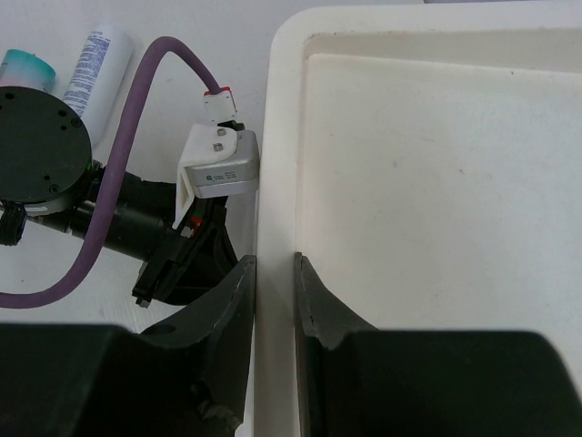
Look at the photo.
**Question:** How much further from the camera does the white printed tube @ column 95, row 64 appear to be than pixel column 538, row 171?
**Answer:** 19.5 cm

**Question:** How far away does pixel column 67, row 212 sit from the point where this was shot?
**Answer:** 22.3 cm

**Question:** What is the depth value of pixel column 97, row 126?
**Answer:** 37.0 cm

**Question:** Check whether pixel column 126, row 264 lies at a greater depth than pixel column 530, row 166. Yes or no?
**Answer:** yes

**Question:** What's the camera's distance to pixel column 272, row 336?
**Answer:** 13.3 cm

